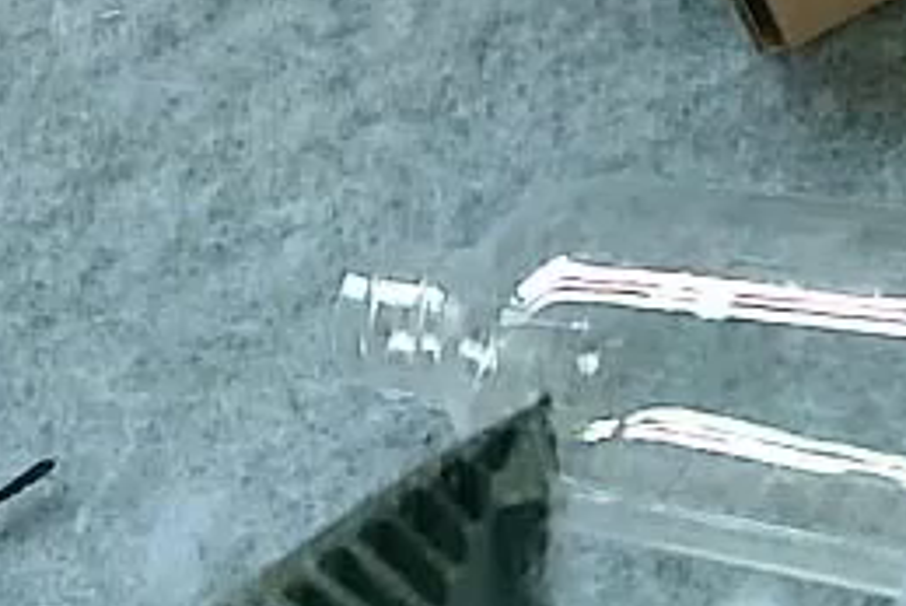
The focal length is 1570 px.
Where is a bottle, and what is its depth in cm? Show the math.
Location: (760, 366)
Endpoints: (820, 579), (873, 208)
Size in pixels = √((873 - 820)² + (579 - 208)²) = 375 px
True size ≈ 4.6 cm
Distance from the camera = focal length · true size / size in pixels = 1570 · 4.6 / 375 = 19.3 cm
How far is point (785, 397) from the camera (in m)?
0.196
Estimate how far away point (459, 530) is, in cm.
11.8
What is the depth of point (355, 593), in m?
0.111
